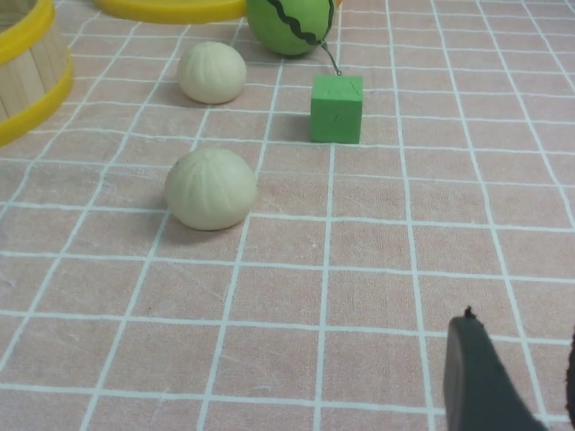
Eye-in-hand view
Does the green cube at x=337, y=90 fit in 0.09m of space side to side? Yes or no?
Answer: Yes.
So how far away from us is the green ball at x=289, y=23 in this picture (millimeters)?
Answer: Approximately 449mm.
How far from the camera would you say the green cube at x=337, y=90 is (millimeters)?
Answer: Estimated at 384mm.
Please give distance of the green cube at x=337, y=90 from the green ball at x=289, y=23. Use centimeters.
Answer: It comes to 10.4cm.
